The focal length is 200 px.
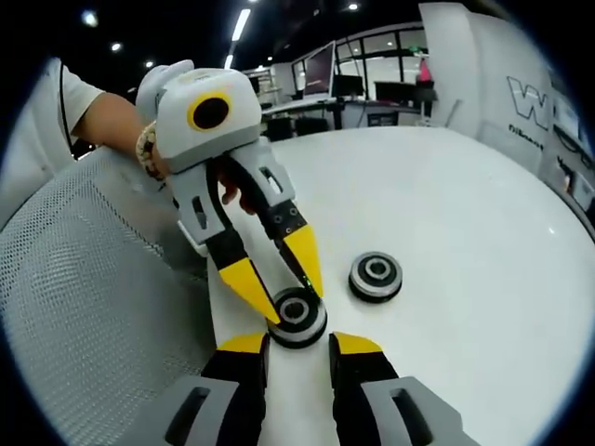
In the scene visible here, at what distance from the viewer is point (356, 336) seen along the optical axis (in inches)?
3.60

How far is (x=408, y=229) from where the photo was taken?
0.641 feet

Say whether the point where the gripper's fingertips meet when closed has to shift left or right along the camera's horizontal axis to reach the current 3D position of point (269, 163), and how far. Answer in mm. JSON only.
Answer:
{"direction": "left", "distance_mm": 27}

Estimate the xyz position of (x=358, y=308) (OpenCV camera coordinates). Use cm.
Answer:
(4.4, 5.5, 13.8)

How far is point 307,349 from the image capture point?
0.12 meters

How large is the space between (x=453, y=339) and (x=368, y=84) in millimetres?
4423

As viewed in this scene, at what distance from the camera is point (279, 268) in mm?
179

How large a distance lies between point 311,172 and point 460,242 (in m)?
0.26

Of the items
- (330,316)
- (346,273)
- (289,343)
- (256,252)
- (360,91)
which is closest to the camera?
(289,343)

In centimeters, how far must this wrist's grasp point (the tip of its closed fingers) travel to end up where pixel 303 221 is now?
7.2

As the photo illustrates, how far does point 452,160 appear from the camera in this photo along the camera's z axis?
355mm

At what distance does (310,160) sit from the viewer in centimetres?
38.0

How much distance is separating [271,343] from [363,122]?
7.225ft

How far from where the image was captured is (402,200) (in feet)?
0.78

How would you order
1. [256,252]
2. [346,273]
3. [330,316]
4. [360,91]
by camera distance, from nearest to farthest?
[330,316]
[346,273]
[256,252]
[360,91]

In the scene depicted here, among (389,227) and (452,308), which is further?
(389,227)

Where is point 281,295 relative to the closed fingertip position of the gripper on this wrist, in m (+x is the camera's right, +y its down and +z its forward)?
(-0.017, -0.020, 0.009)

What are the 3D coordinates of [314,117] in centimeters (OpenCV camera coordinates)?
(21.0, -170.1, 243.1)

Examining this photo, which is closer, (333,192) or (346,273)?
(346,273)

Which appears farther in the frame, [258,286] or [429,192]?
[429,192]

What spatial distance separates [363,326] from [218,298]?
0.407 ft

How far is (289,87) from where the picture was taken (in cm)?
410.2

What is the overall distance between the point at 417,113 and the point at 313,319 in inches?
100.30

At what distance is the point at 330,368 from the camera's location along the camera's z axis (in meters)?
0.11

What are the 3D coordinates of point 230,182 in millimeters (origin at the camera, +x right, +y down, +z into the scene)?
(-65, -50, 170)

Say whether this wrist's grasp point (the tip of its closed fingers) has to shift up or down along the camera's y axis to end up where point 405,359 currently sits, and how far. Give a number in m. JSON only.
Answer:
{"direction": "down", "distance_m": 0.022}

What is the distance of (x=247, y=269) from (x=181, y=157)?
0.08 m
